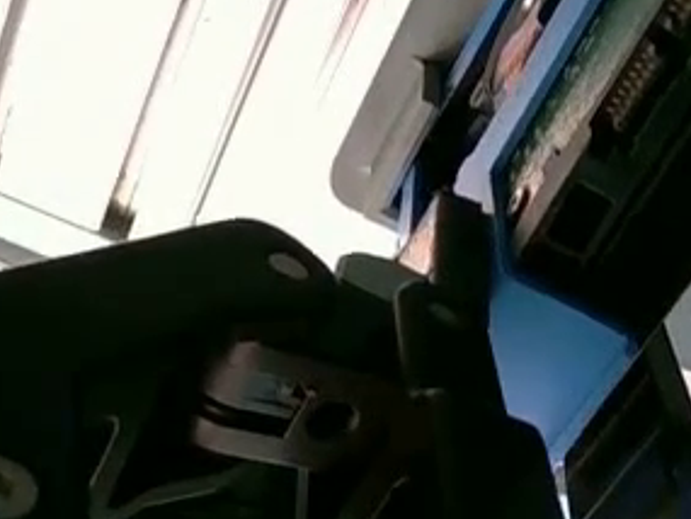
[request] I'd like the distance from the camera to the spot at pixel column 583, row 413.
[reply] Measured from the camera, the spot at pixel column 583, row 413 is 13.1 cm away.
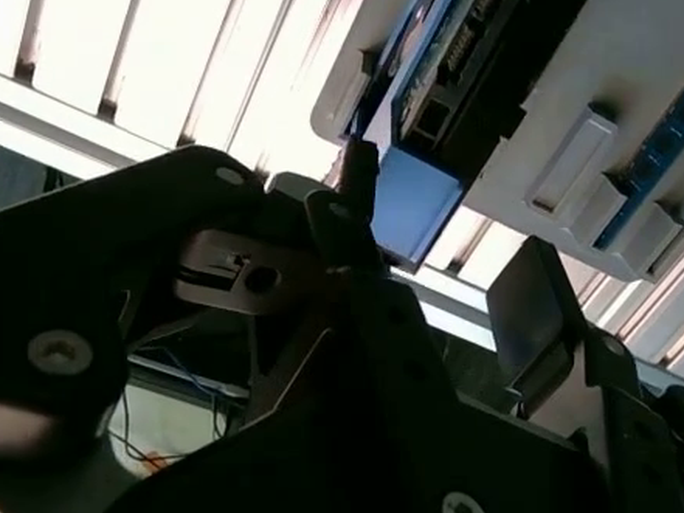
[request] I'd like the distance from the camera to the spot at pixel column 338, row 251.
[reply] Measured from the camera, the spot at pixel column 338, row 251 is 10.5 cm away.
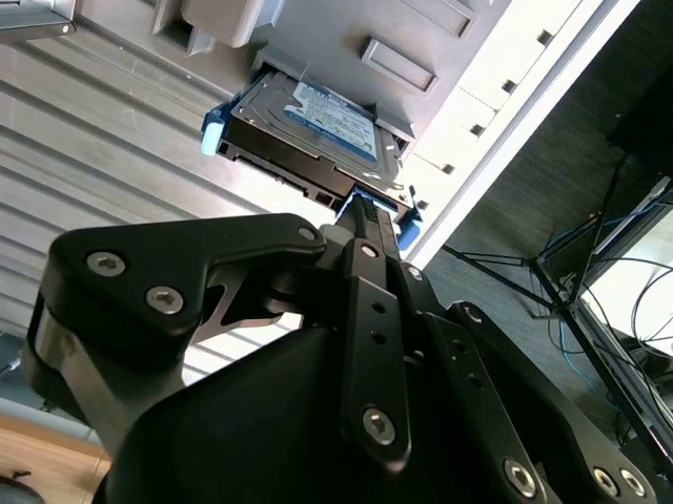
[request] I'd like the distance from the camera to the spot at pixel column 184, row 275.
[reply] Measured from the camera, the spot at pixel column 184, row 275 is 7.9 cm away.
